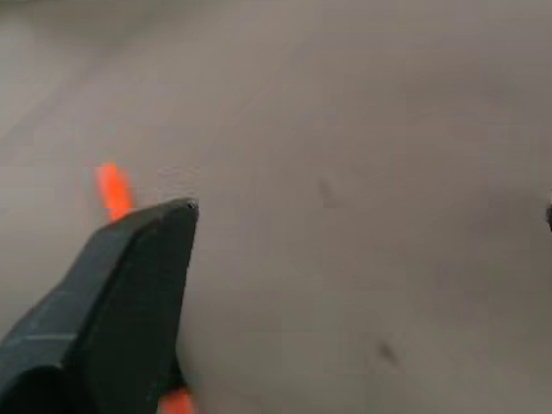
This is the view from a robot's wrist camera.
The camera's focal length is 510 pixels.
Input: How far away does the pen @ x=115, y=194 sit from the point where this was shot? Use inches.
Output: approx. 8.7 in
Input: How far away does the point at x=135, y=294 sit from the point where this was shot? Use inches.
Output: approx. 2.8 in
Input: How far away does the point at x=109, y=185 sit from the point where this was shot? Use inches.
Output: approx. 8.8 in
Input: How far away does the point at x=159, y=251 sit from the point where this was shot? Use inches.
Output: approx. 3.2 in
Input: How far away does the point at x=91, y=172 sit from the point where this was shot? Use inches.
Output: approx. 9.1 in
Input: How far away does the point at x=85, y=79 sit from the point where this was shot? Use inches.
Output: approx. 10.6 in
